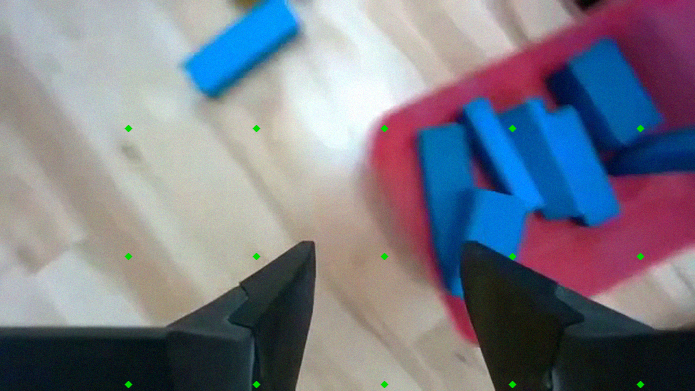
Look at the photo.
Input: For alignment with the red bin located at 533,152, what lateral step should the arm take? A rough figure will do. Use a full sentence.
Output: To be in line with the red bin located at 533,152, the fingertips should slide 100 millimeters to the right.
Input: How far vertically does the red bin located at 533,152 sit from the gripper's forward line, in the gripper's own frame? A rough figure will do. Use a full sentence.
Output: In gripper coordinates, the vertical delta from the gripper's pointing axis to the red bin located at 533,152 is 6 millimeters up.
